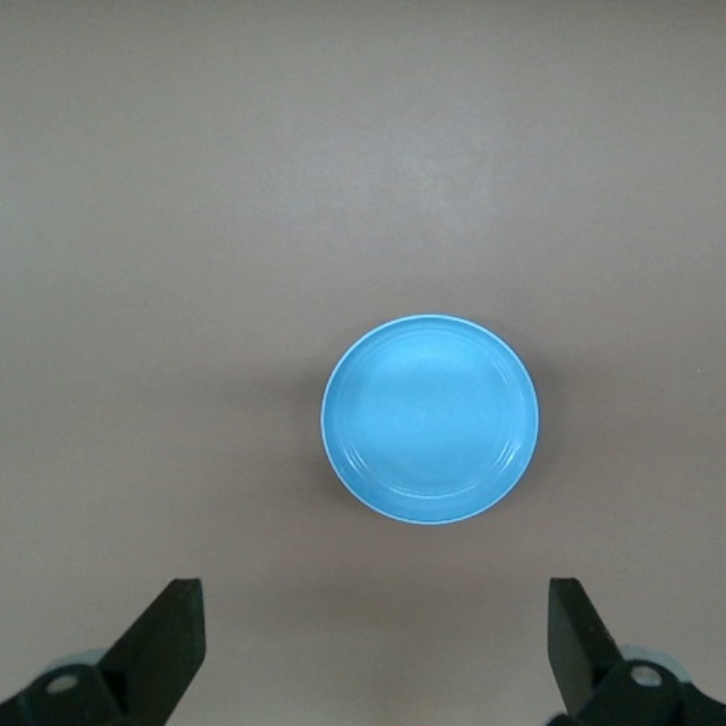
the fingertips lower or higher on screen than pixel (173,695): higher
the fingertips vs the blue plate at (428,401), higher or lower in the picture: lower
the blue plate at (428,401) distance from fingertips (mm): 386
